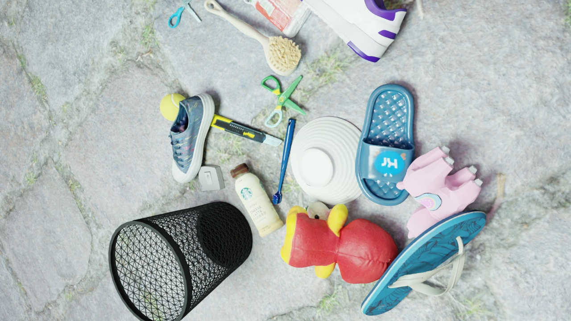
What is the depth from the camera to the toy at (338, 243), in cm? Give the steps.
Edges: (285, 232), (397, 252)
True span across the line of sight ≈ 20.9 cm
Apparent span = √((397 - 285)² + (252 - 232)²) = 114 px
Focal length ≈ 410 px
Depth = focal length · true span / apparent span = 410 · 20.9 / 114 = 75.2 cm
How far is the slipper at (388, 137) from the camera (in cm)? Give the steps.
Edges: (395, 83), (378, 204)
True span across the line of sight ≈ 21.0 cm
Apparent span = √((395 - 378)² + (204 - 83)²) = 122 px
Depth = focal length · true span / apparent span = 410 · 21.0 / 122 = 70.6 cm
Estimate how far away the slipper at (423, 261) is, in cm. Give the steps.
Edges: (362, 312), (481, 211)
True span across the line of sight ≈ 26.7 cm
Apparent span = √((481 - 362)² + (312 - 211)²) = 156 px
Depth = focal length · true span / apparent span = 410 · 26.7 / 156 = 70.2 cm
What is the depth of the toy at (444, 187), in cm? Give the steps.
Edges: (407, 223), (482, 181)
True span across the line of sight ≈ 14.3 cm
Apparent span = √((482 - 407)² + (223 - 181)²) = 86 px
Depth = focal length · true span / apparent span = 410 · 14.3 / 86 = 68.2 cm
